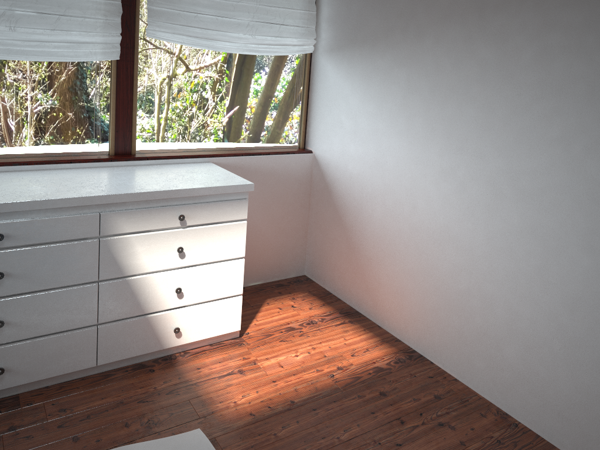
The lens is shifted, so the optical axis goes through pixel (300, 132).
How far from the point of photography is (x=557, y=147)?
7.02ft

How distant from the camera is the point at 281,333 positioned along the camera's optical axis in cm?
292

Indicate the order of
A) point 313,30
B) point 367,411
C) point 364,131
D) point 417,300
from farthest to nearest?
point 313,30, point 364,131, point 417,300, point 367,411

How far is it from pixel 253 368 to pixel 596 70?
6.80 feet

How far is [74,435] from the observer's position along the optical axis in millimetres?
2031

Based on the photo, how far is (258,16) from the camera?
10.8ft

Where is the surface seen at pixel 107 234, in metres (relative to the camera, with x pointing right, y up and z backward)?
(-0.88, -0.46, -2.33)

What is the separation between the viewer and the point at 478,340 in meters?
2.48

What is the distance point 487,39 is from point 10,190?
2282 mm

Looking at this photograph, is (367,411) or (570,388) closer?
(570,388)

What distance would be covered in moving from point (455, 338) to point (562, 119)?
1.24 m

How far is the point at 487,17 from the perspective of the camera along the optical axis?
7.93ft

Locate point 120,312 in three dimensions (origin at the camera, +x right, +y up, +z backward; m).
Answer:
(-0.85, -0.85, -2.42)

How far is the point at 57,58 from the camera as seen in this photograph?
8.80 feet

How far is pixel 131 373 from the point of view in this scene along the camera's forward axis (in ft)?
8.04

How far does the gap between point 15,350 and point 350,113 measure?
2.17 metres

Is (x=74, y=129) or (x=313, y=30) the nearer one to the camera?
(x=74, y=129)

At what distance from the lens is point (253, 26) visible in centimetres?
326

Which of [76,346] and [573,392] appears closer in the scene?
[573,392]

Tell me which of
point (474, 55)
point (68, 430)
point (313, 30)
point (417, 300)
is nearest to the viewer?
point (68, 430)

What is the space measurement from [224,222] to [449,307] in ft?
4.07

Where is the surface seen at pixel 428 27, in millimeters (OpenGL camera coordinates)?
(683, 560, -2729)

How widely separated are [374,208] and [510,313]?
99 cm
